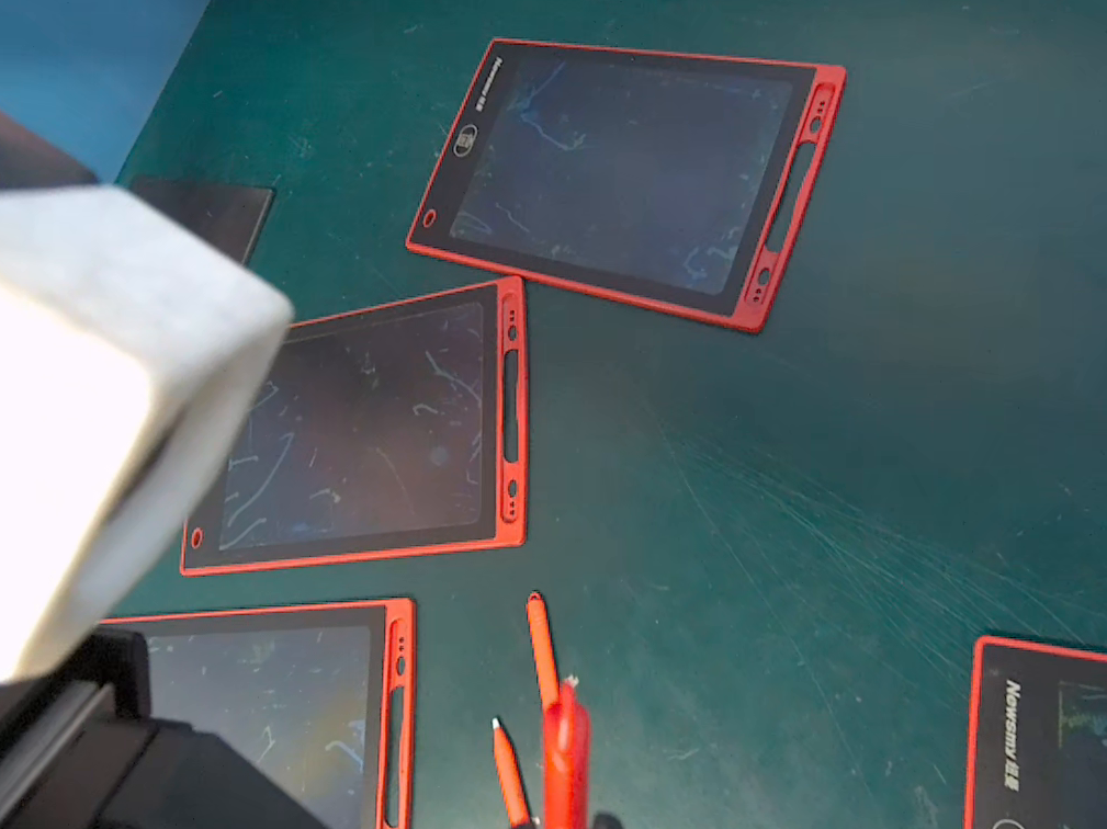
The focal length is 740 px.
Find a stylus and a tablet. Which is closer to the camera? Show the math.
Stylus: at (507, 752), depth ≈ 35.0 cm
Tablet: at (624, 172), depth ≈ 41.8 cm
Comparison: 35.0 < 41.8
Closer to the camera: stylus
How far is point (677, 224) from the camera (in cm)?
39.8
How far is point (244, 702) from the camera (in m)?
0.41
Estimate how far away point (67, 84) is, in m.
0.54
